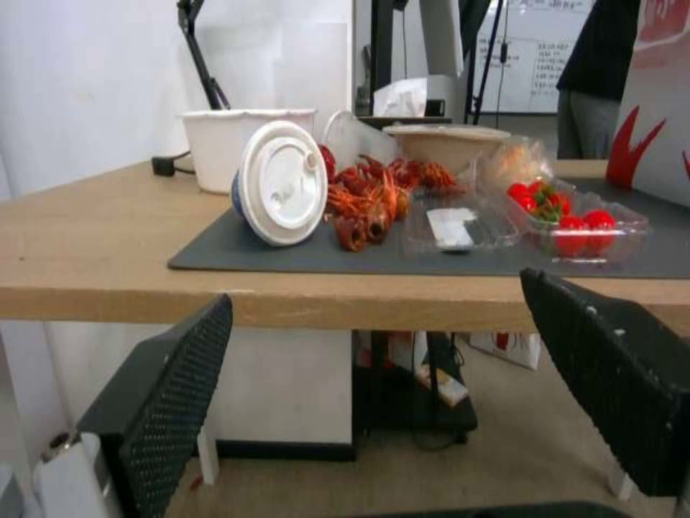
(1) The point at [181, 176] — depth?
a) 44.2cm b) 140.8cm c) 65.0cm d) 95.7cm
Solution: c
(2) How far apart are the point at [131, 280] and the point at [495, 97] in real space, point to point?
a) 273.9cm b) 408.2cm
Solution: a
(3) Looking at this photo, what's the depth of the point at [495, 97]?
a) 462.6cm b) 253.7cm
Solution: b
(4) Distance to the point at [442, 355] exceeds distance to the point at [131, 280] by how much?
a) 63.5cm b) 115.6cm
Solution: b
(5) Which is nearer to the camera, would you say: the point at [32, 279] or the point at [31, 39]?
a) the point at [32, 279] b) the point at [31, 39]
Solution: a
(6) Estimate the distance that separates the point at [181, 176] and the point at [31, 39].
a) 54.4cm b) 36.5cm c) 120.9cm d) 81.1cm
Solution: a
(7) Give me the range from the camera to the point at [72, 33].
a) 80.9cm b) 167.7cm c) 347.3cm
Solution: a
